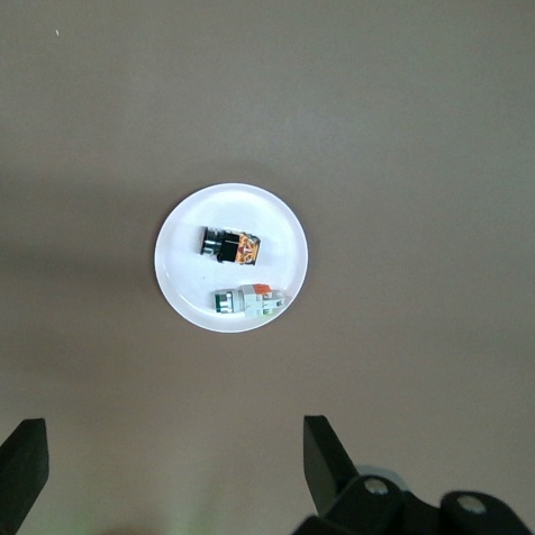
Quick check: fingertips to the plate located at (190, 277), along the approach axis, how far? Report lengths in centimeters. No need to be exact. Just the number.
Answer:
38
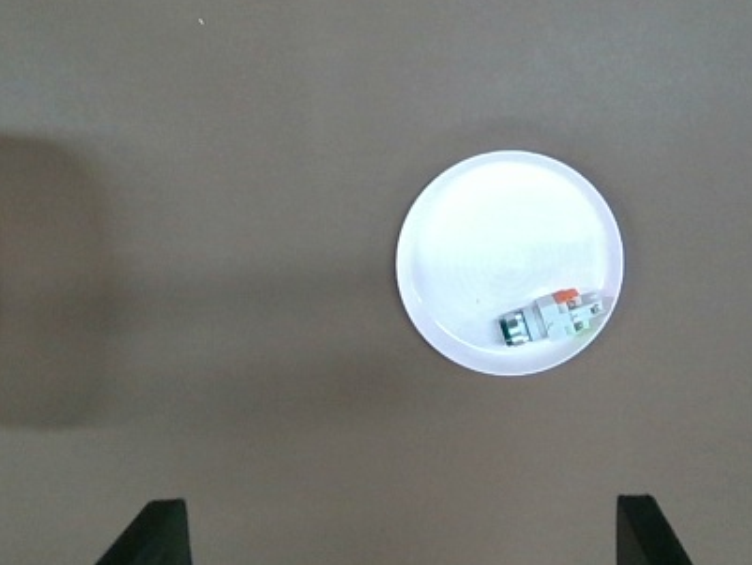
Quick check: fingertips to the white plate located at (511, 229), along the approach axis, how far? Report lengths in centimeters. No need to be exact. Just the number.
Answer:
44
